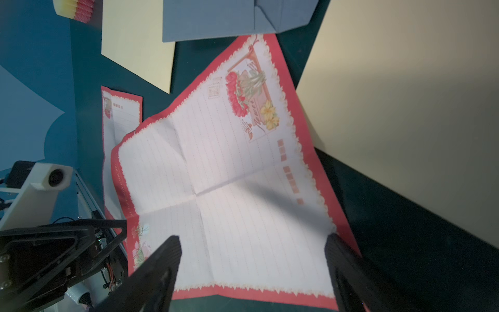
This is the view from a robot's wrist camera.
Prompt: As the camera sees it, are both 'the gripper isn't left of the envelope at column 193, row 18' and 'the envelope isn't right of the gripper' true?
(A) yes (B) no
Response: A

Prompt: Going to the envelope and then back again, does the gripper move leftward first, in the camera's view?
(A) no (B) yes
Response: B

